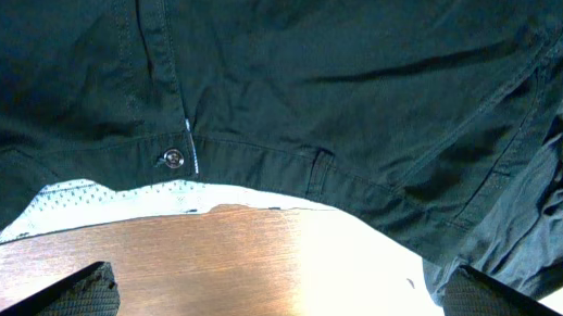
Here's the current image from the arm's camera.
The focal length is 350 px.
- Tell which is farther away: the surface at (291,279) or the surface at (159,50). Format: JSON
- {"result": "surface at (291,279)"}
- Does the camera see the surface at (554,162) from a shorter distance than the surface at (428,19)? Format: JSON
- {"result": false}
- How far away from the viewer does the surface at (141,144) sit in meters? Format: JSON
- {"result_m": 0.275}
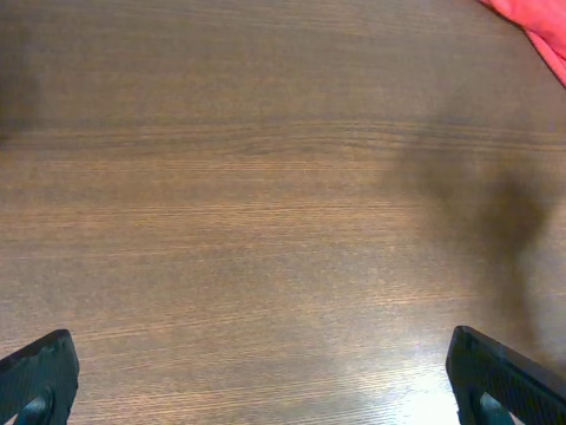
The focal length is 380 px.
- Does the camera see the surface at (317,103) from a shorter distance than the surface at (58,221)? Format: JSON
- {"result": false}
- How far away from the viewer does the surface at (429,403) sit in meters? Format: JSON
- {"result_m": 0.372}
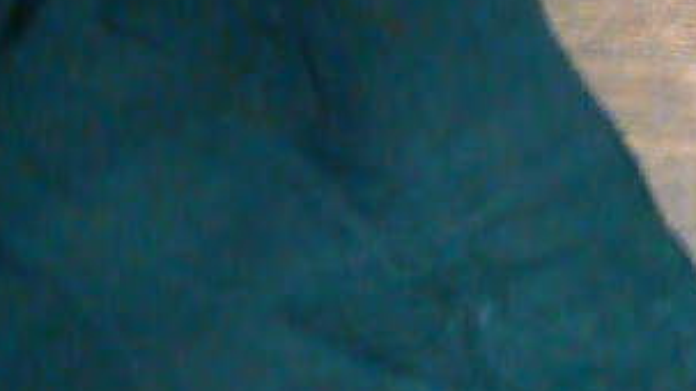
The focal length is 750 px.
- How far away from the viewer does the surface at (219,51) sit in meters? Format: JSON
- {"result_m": 0.252}
